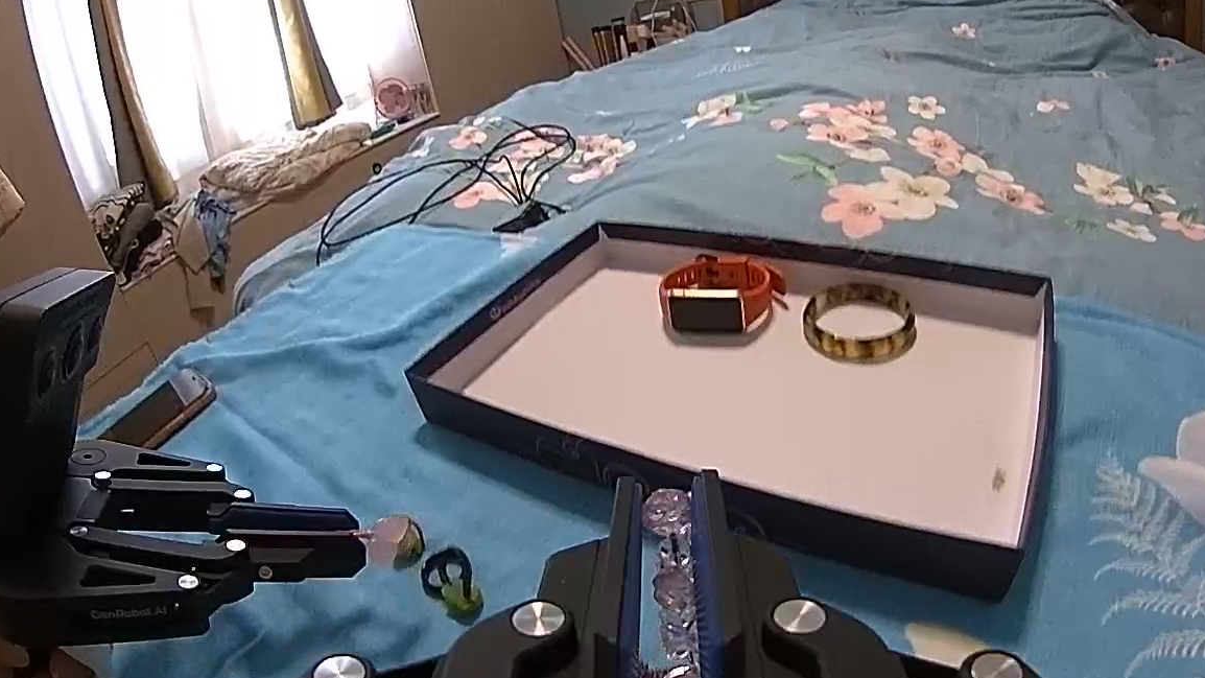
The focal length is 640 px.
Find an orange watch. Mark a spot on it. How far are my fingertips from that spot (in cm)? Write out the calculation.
Where the fingertips would meet: pixel (667, 516), depth ≈ 12.9 cm
Orange watch: pixel (724, 297), depth ≈ 34.1 cm
Forward = object depth − fingertip depth = 34.1 − 12.9 = 21.2 cm
Right of the fingertips ≈ 3.2 cm
Down from the fingertips ≈ -5.9 cm
Distance = √(forward² + right² + down²) = √(21.2² + 3.2² + (-5.9)²) = 22.2 cm
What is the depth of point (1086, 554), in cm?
19.6
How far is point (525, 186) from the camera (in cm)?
94.3
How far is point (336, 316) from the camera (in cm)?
46.0
